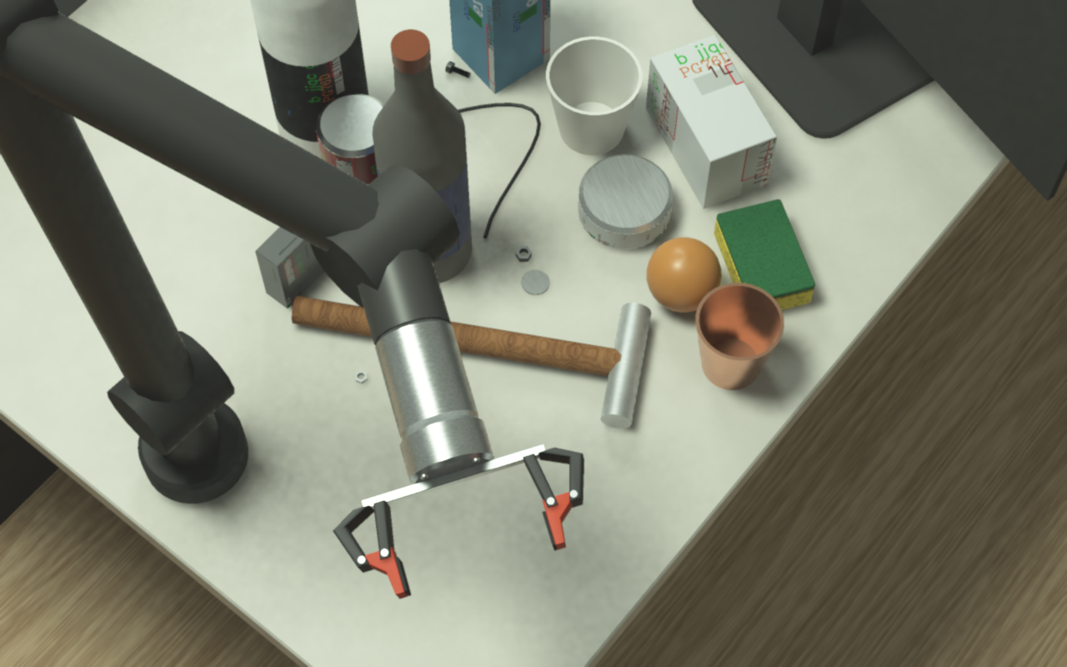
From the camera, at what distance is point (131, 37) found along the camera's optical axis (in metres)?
1.761

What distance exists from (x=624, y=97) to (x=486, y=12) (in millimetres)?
155

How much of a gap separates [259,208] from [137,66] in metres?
0.118

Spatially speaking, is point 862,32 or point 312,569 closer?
point 312,569

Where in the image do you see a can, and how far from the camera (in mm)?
(624,202), 1631 mm

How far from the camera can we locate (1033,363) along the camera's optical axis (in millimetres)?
2358

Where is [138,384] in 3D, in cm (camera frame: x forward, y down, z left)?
(138.7, 3.9, 30.1)

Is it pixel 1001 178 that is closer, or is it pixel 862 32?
pixel 862 32

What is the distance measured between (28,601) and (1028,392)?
1.280 m

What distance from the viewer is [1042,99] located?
58.57 inches

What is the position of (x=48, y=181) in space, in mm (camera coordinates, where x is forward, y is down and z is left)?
(1181, -99, 315)

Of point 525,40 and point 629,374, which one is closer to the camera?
point 629,374

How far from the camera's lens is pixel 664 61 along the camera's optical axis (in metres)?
1.650

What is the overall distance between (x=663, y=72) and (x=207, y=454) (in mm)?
532

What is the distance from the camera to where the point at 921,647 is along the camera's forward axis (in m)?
2.178

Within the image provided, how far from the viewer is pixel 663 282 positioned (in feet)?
5.158

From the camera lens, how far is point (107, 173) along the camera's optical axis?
1.687 m

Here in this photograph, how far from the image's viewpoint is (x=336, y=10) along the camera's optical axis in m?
1.509
